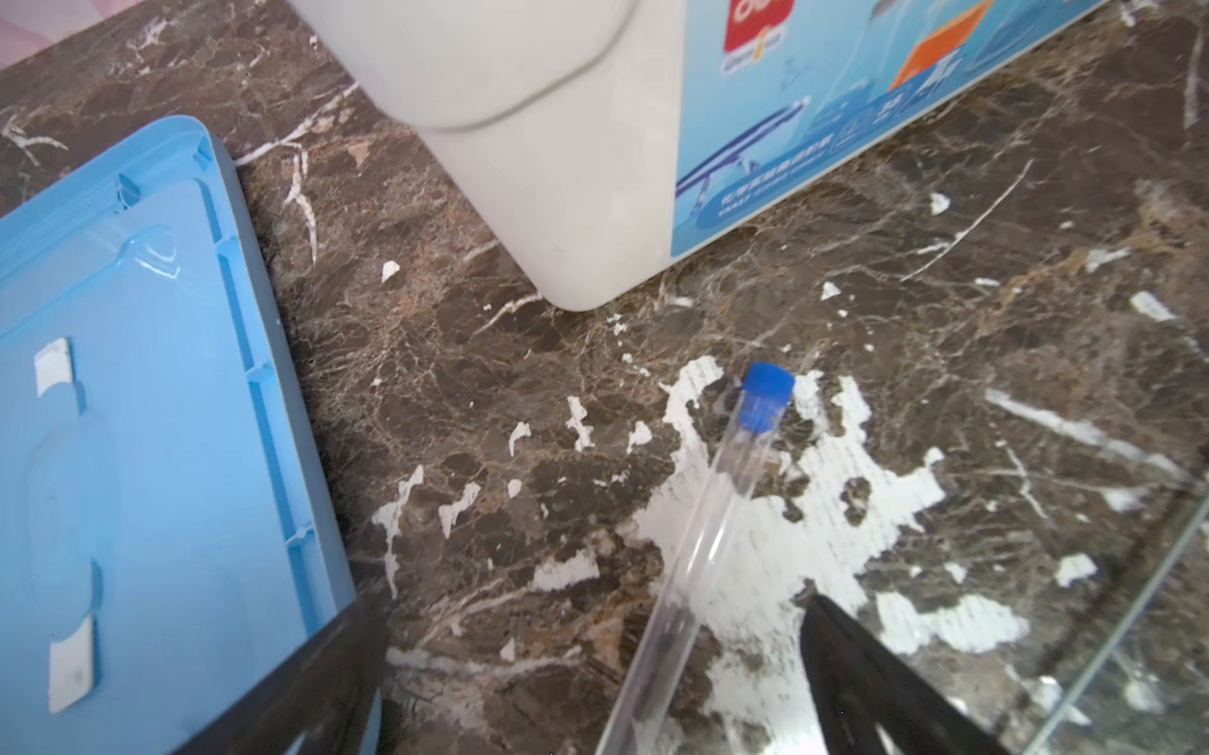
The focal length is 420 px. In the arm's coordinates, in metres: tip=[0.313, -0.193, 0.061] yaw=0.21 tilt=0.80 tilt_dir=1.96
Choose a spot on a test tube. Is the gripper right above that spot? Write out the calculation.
Test tube: at (719, 509)
Spot straight below the gripper: (613, 586)
Gap right in the image ≈ 0.037 m
Gap up in the image ≈ 0.024 m
Image right, in the arm's axes = (cos(yaw), sin(yaw)) = (cos(0.21), sin(0.21)) = (0.978, 0.208)
Image up, in the arm's axes = (-sin(yaw), cos(yaw)) = (-0.208, 0.978)
Move = gap right * image right + gap up * image up = 0.037 * (0.978, 0.208) + 0.024 * (-0.208, 0.978) = (0.031, 0.031) m
Target = tip + move = (0.313, -0.193) + (0.031, 0.031) = (0.344, -0.162) m
Distance to move = sqrt(0.031^2 + 0.031^2) = 0.044 m
Lined up (within 0.02 m)? 0.044 >= 0.02, so no
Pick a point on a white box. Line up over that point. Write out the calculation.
White box: at (556, 195)
Spot straight below the gripper: (613, 586)
Gap right in the image ≈ -0.003 m
Gap up in the image ≈ 0.088 m
Image right, in the arm's axes = (cos(yaw), sin(yaw)) = (cos(0.21), sin(0.21)) = (0.978, 0.208)
Image up, in the arm's axes = (-sin(yaw), cos(yaw)) = (-0.208, 0.978)
Move = gap right * image right + gap up * image up = -0.003 * (0.978, 0.208) + 0.088 * (-0.208, 0.978) = (-0.021, 0.085) m
Target = tip + move = (0.313, -0.193) + (-0.021, 0.085) = (0.292, -0.108) m
Distance to move = sqrt((-0.021)^2 + 0.085^2) = 0.088 m
Lined up already (within 0.02 m)? 0.088 >= 0.02, so no
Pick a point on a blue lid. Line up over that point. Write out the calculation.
Blue lid: at (131, 425)
Spot straight below the gripper: (613, 586)
Gap right in the image ≈ -0.225 m
Gap up in the image ≈ 0.062 m
Image right, in the arm's axes = (cos(yaw), sin(yaw)) = (cos(0.21), sin(0.21)) = (0.978, 0.208)
Image up, in the arm's axes = (-sin(yaw), cos(yaw)) = (-0.208, 0.978)
Move = gap right * image right + gap up * image up = -0.225 * (0.978, 0.208) + 0.062 * (-0.208, 0.978) = (-0.233, 0.014) m
Target = tip + move = (0.313, -0.193) + (-0.233, 0.014) = (0.080, -0.179) m
Distance to move = sqrt((-0.233)^2 + 0.014^2) = 0.233 m
Lined up already (within 0.02 m)? 0.233 >= 0.02, so no
